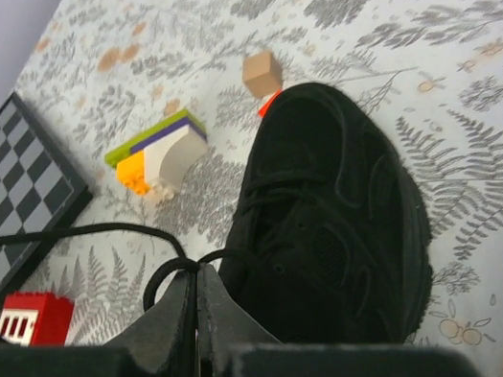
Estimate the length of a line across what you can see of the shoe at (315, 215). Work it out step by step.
Actual span ≈ 10.5 cm
Opposite edges: (239, 195), (426, 246)
Span in the image = √((426 - 239)² + (246 - 195)²) = 194 px
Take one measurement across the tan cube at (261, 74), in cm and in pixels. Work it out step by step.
Actual span ≈ 3.3 cm
Opposite edges: (243, 81), (280, 67)
Span in the image = √((280 - 243)² + (81 - 67)²) = 40 px
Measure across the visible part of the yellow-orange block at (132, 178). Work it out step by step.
Actual span ≈ 3.3 cm
Opposite edges: (128, 156), (135, 192)
Span in the image = √((135 - 128)² + (192 - 156)²) = 37 px
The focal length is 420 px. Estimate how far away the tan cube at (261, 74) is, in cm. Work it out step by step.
Distance = focal length · actual span / span in the image = 420 · 3.3 / 40 = 34.6 cm
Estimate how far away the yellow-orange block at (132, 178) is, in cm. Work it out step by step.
Distance = focal length · actual span / span in the image = 420 · 3.3 / 37 = 37.5 cm
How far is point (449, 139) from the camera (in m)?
0.254
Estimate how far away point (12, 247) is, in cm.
44.5
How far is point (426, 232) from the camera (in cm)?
23.3
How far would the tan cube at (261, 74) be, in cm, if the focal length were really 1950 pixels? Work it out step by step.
Distance = focal length · actual span / span in the image = 1950 · 3.3 / 40 = 160.9 cm
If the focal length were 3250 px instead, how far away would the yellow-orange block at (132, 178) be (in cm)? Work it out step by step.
Distance = focal length · actual span / span in the image = 3250 · 3.3 / 37 = 289.9 cm
